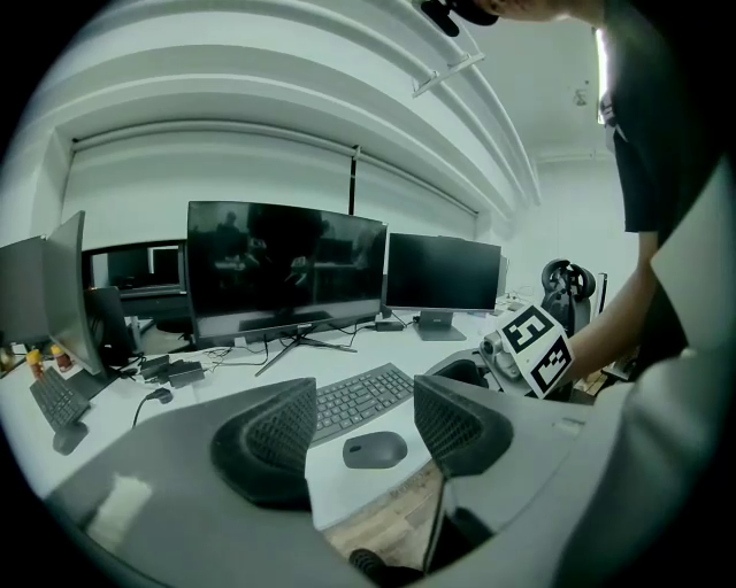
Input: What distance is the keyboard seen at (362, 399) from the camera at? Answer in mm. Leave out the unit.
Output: 356
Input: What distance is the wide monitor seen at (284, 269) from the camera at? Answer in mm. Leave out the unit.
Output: 457
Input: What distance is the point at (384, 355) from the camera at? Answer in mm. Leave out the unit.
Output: 583
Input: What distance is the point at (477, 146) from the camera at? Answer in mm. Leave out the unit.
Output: 1162
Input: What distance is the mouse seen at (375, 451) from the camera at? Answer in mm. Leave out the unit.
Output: 224
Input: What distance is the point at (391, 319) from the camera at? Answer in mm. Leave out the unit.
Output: 908
